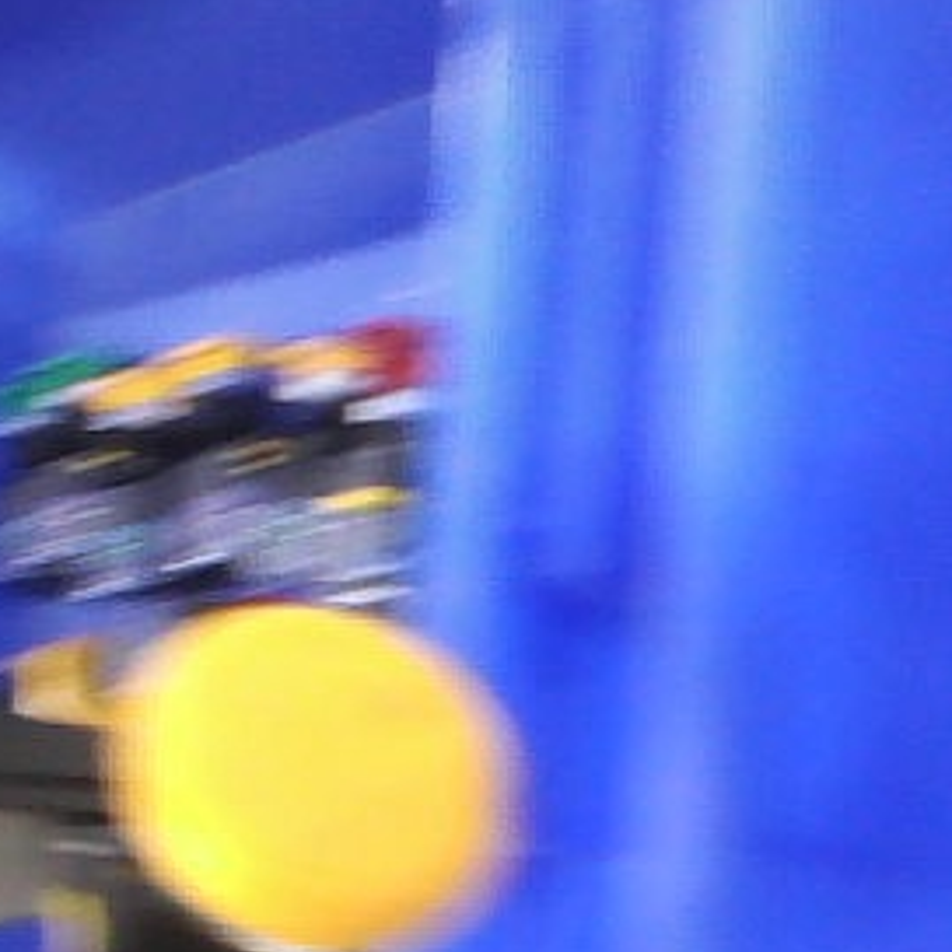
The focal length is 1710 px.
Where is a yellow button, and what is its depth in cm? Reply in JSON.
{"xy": [313, 768], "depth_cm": 15.9}
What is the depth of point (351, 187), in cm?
55.9
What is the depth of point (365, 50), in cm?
52.7
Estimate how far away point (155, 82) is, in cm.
55.7
